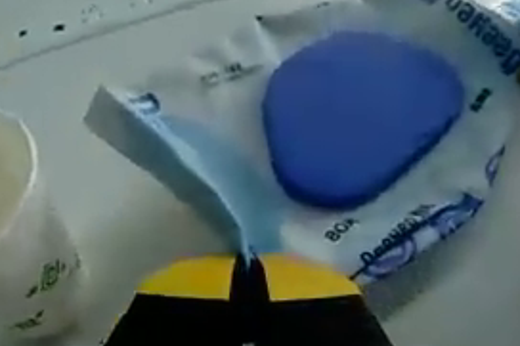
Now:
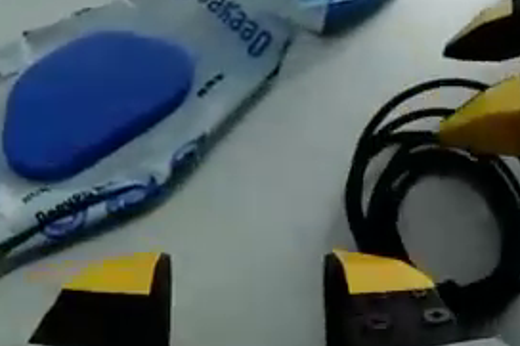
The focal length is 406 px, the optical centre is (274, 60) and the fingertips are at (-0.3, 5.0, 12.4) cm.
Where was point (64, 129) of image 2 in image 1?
[349, 143]
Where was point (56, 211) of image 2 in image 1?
[382, 246]
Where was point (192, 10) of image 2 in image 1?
[440, 17]
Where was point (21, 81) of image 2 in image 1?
[273, 82]
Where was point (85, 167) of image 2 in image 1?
[380, 191]
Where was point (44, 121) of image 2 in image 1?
[321, 133]
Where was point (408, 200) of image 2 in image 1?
out of view
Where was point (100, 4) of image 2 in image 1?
[336, 0]
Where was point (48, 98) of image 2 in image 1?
[315, 104]
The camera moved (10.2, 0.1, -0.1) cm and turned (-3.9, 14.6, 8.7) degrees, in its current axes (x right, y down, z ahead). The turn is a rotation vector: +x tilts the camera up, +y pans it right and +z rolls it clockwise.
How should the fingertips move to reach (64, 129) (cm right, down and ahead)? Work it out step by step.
In image 1: (349, 143)
Lens distortion: too large to triangulate
Depth ≈ 17.5 cm
Right of the camera ≈ -10.1 cm
Down from the camera ≈ 3.3 cm
Offset = (right, down, depth) - fingertips = (-10.1, 3.3, 17.5) - (-0.3, 5.0, 12.4) = (-9.8, -1.7, 5.1) cm
Between the fingers? no
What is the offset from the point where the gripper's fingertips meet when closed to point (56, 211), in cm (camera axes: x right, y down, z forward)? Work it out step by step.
In image 1: (382, 246)
Lens distortion: too large to triangulate
Depth ≈ 14.8 cm
Right of the camera ≈ -9.4 cm
Down from the camera ≈ 6.5 cm
Offset = (right, down, depth) - fingertips = (-9.4, 6.5, 14.8) - (-0.3, 5.0, 12.4) = (-9.1, 1.5, 2.4) cm
Between the fingers? no
